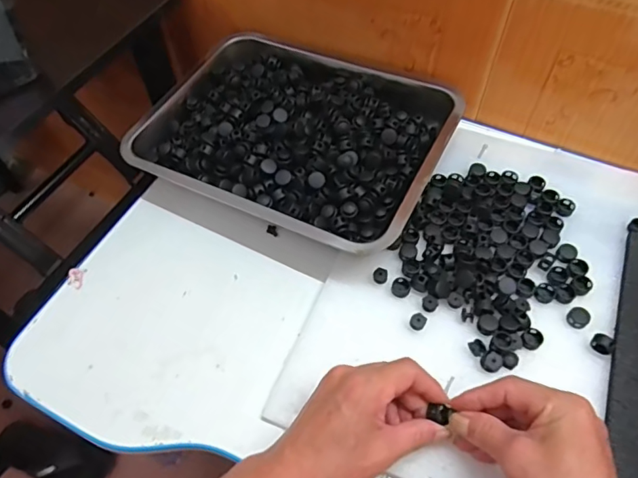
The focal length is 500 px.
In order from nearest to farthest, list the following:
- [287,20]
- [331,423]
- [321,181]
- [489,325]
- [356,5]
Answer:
[331,423] → [489,325] → [321,181] → [356,5] → [287,20]

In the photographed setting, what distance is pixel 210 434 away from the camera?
41.0cm

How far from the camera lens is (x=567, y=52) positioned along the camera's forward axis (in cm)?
49.0

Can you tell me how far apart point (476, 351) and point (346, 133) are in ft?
0.830

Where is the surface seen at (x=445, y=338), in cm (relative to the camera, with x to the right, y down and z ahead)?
(10.9, 8.6, 44.0)

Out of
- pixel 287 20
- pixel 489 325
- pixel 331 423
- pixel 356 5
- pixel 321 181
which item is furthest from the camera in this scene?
pixel 287 20

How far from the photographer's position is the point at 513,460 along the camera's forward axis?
31.9 cm

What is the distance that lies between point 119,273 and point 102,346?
7.8 centimetres

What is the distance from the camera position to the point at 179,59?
0.761m

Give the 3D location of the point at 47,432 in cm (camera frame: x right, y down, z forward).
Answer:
(-55.2, 39.2, 101.6)

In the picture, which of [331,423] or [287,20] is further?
[287,20]

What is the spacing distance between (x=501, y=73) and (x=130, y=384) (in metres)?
0.482

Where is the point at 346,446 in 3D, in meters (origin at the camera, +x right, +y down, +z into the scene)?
(0.019, 0.140, 0.340)

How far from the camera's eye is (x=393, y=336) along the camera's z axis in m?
0.446

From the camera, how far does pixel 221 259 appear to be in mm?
503

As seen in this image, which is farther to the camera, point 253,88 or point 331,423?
point 253,88

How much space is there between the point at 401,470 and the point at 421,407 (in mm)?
50

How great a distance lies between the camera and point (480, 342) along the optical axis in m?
0.428

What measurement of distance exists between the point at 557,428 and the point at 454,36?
1.296 ft

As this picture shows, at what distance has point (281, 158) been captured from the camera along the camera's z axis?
509mm

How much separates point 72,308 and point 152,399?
0.126 meters

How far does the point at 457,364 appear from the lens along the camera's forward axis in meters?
0.427

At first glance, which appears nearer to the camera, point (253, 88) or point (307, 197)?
point (307, 197)
